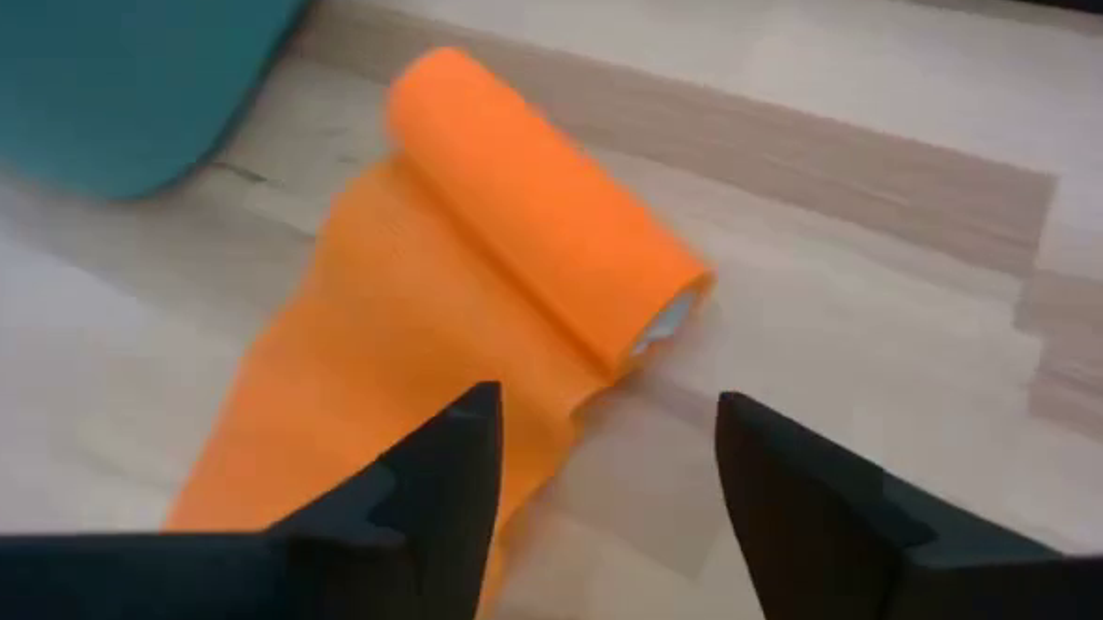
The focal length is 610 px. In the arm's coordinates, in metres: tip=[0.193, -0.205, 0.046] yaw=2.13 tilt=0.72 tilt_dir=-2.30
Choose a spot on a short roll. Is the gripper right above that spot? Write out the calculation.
Short roll: at (545, 204)
Spot straight below the gripper: (648, 441)
Offset right in the picture ~ -0.020 m
Offset up in the picture ~ 0.056 m
Picture right, in the arm's axes = (cos(yaw), sin(yaw)) = (cos(2.13), sin(2.13)) = (-0.531, 0.848)
Picture up, in the arm's axes = (-sin(yaw), cos(yaw)) = (-0.848, -0.531)
Move = offset right * picture right + offset up * picture up = -0.020 * (-0.531, 0.848) + 0.056 * (-0.848, -0.531) = (-0.037, -0.047) m
Target = tip + move = (0.193, -0.205) + (-0.037, -0.047) = (0.156, -0.252) m
Distance to move = sqrt((-0.037)**2 + (-0.047)**2) = 0.060 m
Lined up (within 0.02 m)? 0.060 >= 0.02, so no
